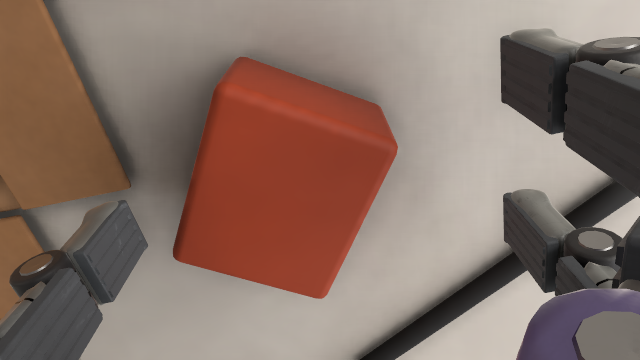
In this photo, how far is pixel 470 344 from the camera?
233 mm

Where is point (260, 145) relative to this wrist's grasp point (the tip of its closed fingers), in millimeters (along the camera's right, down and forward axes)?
(-16, -13, -16)

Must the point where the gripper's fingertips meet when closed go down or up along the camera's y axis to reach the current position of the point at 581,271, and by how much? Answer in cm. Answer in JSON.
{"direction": "down", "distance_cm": 2.1}

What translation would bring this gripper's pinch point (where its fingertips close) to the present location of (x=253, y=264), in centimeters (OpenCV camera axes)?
(-2.1, 2.8, 0.5)

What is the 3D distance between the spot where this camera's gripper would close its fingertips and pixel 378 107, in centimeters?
4.1

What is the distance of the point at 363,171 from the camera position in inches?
5.33

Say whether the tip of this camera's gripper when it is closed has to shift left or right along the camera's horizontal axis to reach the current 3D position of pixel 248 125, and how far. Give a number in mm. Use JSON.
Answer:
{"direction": "left", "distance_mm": 19}

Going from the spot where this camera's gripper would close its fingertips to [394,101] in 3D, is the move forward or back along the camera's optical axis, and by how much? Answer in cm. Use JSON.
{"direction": "forward", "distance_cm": 2.1}

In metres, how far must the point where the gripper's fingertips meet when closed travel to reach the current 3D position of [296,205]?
0.010

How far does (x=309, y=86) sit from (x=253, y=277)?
0.236ft

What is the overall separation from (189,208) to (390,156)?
6.8cm

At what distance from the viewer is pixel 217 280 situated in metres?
0.210

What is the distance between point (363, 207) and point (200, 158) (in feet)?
0.180

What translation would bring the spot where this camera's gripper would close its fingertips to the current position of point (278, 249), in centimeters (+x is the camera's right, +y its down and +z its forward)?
(-1.2, 2.2, 0.2)

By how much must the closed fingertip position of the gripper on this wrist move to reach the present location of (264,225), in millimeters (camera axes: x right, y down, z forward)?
(-16, 13, -2)

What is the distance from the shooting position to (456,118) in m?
0.172

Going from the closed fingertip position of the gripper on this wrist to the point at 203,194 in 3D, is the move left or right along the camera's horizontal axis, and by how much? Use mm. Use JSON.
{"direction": "left", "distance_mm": 36}

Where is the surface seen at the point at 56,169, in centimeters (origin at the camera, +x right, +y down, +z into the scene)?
(-10.6, -0.4, 17.1)

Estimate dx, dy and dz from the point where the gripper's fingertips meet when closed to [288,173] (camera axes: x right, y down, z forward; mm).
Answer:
(-8, -5, -12)

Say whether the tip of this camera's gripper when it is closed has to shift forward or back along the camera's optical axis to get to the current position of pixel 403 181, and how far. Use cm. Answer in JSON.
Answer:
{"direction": "forward", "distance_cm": 3.8}
